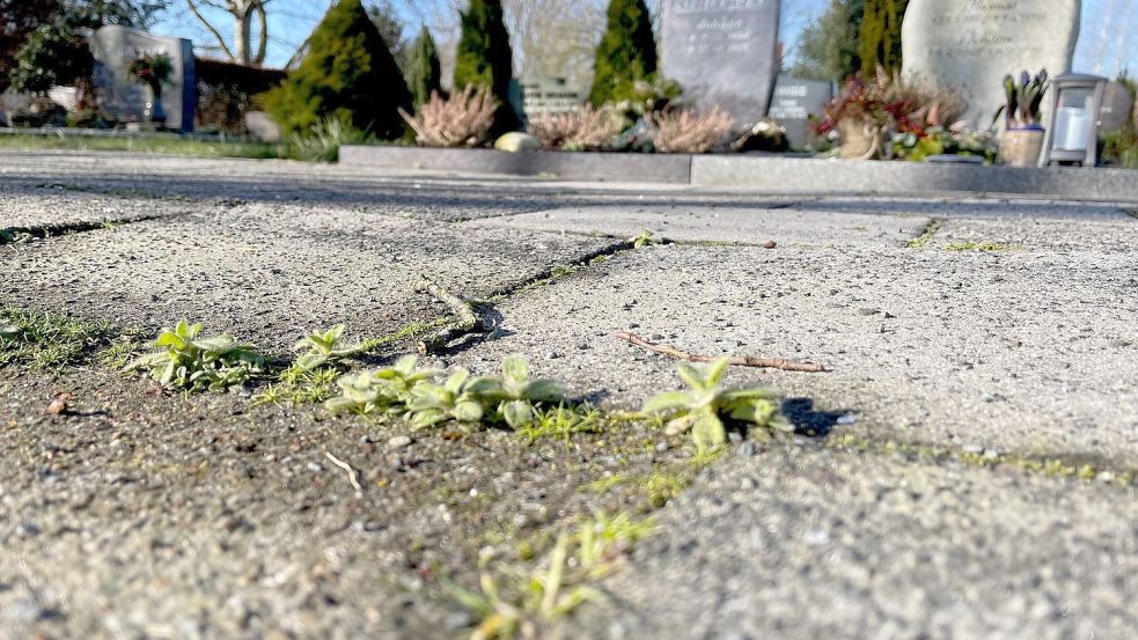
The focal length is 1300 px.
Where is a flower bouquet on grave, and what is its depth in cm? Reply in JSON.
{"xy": [1022, 119], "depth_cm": 373.4}
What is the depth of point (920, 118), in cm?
385.1
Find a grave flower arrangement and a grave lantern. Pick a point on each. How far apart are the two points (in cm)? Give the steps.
Grave flower arrangement: at (891, 116), depth ≈ 372.7 cm
Grave lantern: at (1073, 119), depth ≈ 357.4 cm
Gap in the image plane ≈ 46.3 cm
Depth gap = 372.7 − 357.4 = 15.3 cm
Distance = √(gap in the image plane² + depth gap²) = √(46.3² + 15.3²) = 48.8 cm
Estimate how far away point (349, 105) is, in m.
5.021
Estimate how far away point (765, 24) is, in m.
4.543
